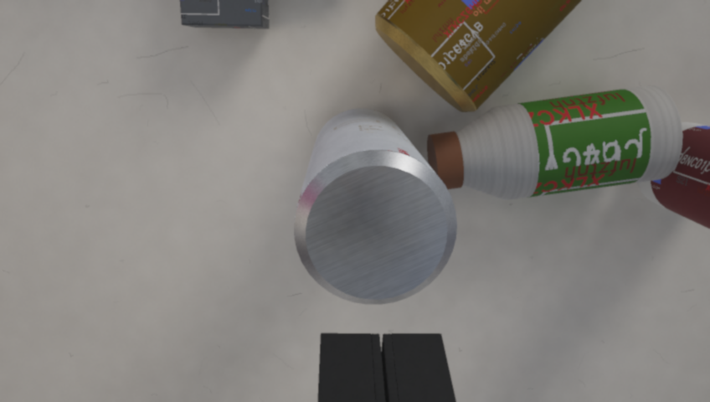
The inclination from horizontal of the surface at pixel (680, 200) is 90°.
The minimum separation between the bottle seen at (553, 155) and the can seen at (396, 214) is 1.0 centimetres.
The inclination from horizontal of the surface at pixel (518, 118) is 54°.
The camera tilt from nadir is 16°.
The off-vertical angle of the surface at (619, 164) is 71°.
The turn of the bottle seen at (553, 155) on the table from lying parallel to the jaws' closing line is 9°.
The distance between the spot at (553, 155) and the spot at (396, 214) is 12.0 centimetres.
